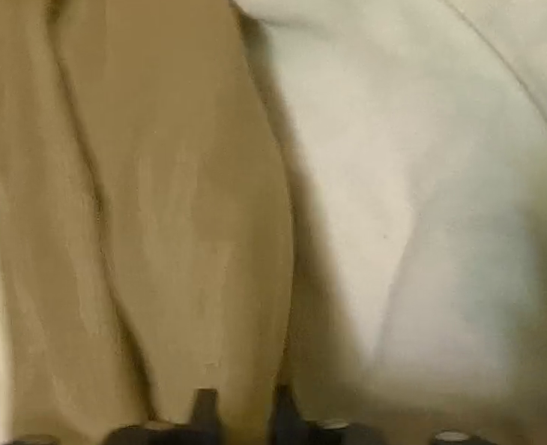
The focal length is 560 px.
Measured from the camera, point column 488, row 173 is 14.0 cm away.
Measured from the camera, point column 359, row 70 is 17.3 cm away.
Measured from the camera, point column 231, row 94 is 18.4 cm away.
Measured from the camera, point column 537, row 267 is 12.6 cm away.
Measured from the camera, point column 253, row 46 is 20.8 cm away.
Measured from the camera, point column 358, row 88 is 17.3 cm away.
